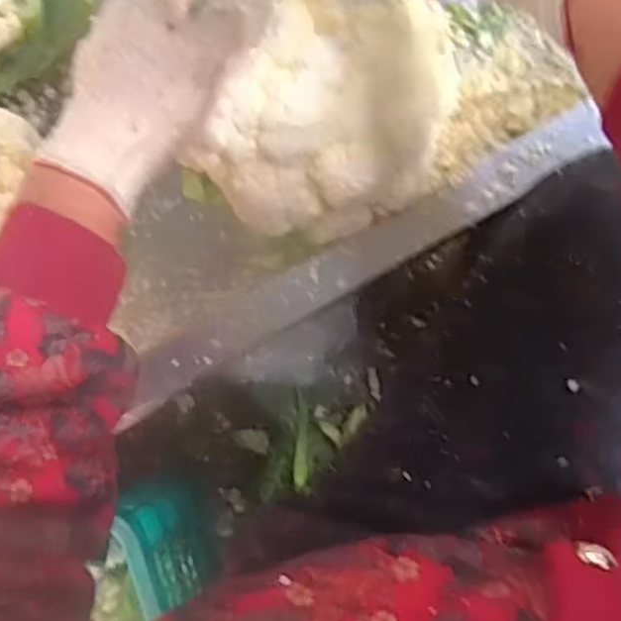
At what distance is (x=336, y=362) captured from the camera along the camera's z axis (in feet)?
2.908

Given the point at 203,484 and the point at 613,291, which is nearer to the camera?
the point at 613,291

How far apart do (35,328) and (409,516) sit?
0.225m

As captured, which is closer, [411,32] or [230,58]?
[230,58]

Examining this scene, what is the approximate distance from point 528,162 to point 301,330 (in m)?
0.363

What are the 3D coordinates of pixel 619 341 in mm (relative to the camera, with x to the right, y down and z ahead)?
(163, 16, 384)

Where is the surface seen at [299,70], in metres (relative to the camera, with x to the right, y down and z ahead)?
(-0.006, -0.126, 0.370)

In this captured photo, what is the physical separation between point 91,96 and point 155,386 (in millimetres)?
192

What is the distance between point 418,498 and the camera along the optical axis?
402 millimetres

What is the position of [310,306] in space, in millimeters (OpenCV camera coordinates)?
(0, -3, 454)

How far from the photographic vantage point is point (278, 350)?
768 millimetres

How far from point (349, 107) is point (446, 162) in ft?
0.482

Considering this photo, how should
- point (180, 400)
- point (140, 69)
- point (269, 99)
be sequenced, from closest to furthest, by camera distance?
point (140, 69) → point (269, 99) → point (180, 400)

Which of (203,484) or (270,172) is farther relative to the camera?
(203,484)

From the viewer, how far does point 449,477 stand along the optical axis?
400mm

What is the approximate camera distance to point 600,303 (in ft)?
1.246

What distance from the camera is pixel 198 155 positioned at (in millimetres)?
386

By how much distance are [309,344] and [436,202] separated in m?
0.340

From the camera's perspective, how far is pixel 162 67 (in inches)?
13.06

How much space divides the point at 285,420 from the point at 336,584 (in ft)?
2.009

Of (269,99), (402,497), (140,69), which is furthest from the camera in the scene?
(402,497)

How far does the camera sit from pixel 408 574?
0.269m

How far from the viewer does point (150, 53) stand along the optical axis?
0.330m
